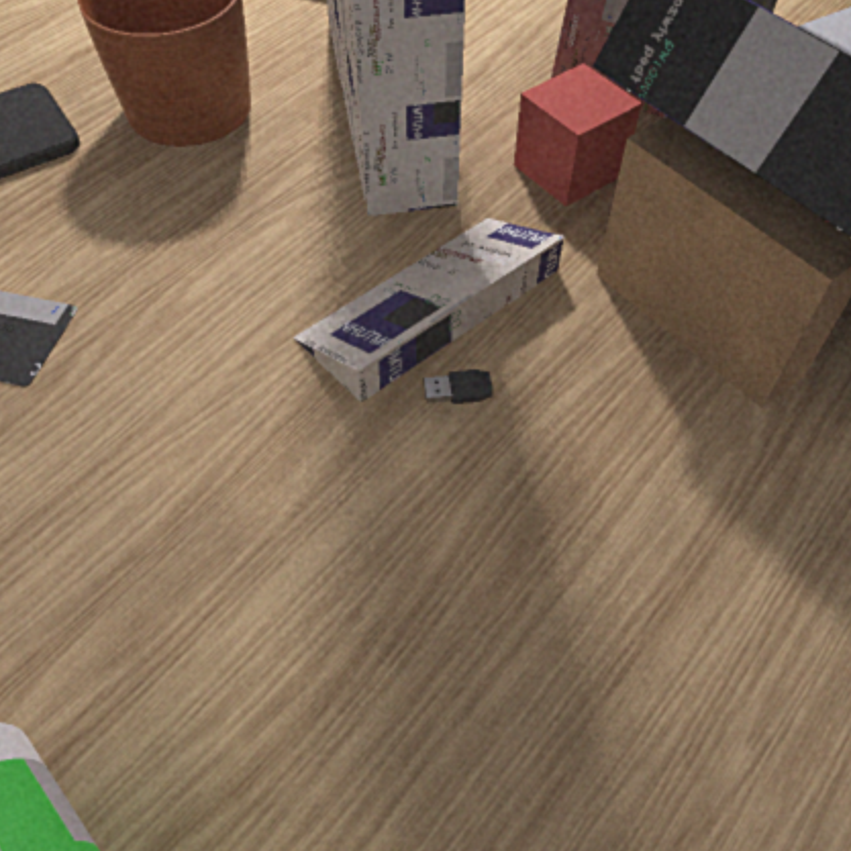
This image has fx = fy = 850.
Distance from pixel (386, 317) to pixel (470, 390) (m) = 0.058
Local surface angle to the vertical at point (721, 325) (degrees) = 0
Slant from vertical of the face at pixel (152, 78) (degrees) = 5
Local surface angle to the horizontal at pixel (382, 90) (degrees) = 90
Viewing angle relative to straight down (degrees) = 36
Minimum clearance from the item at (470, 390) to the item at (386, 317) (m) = 0.012
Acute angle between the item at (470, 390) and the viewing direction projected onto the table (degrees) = 83
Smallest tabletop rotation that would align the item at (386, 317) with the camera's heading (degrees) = 49
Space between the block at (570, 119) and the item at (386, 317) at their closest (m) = 0.039
